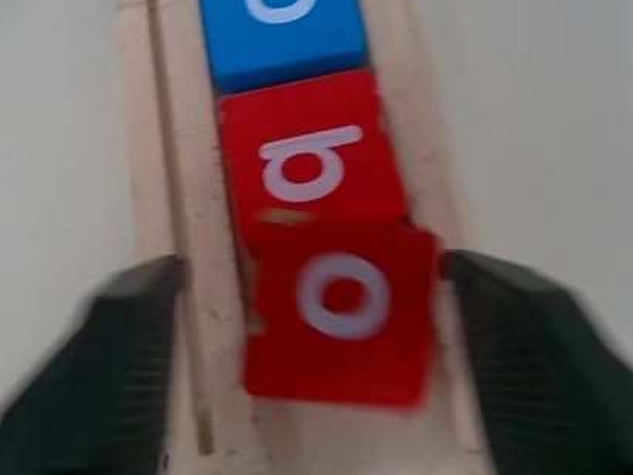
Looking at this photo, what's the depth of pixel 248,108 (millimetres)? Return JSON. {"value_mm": 120}
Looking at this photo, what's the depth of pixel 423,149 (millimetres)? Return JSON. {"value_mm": 120}
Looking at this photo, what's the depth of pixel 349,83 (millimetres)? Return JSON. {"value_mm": 120}
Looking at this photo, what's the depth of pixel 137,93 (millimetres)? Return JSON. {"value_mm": 127}
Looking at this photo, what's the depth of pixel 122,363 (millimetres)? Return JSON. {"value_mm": 72}
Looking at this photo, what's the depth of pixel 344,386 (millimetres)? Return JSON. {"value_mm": 105}
